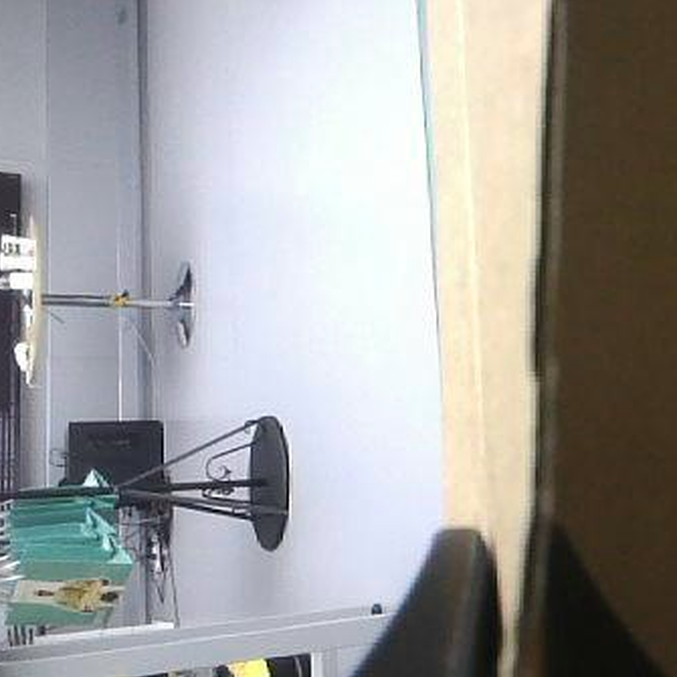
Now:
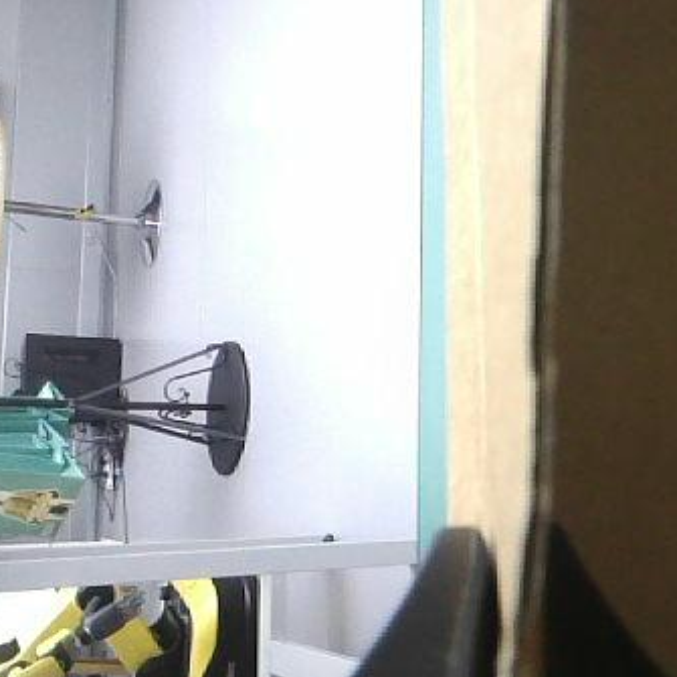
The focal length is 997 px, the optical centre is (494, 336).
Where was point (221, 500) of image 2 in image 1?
[268, 575]
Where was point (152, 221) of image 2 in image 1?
[185, 302]
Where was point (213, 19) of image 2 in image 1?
[231, 103]
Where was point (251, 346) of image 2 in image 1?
[288, 419]
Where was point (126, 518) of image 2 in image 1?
[176, 599]
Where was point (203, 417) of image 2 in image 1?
[245, 493]
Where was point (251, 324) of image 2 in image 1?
[287, 397]
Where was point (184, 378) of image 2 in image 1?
[225, 456]
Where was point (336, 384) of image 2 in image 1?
[373, 452]
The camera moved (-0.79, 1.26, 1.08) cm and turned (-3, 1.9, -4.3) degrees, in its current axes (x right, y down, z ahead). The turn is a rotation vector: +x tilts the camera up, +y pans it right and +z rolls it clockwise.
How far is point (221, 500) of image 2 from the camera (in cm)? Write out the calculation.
Match in image 1: (268, 575)
Lens distortion: small
Corrected for the turn = (268, 575) rotated by (3, -1.9, 4.3) degrees = (220, 504)
Disparity in y = 504 − 500 = 4 px, too small to triangulate
Depth ≈ 297.2 cm
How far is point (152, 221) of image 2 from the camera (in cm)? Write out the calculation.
Match in image 1: (185, 302)
Lens distortion: small
Corrected for the turn = (185, 302) rotated by (3, -1.9, 4.3) degrees = (153, 224)
Disparity in y = 224 − 221 = 3 px, too small to triangulate
Depth ≈ 375.8 cm
